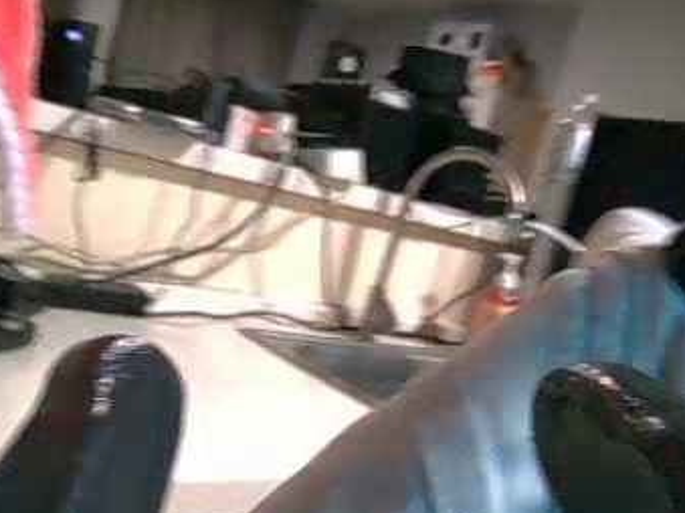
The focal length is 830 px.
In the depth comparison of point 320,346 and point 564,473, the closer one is point 564,473.
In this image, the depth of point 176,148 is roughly 1.154 m.
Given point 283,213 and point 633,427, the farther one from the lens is point 283,213.
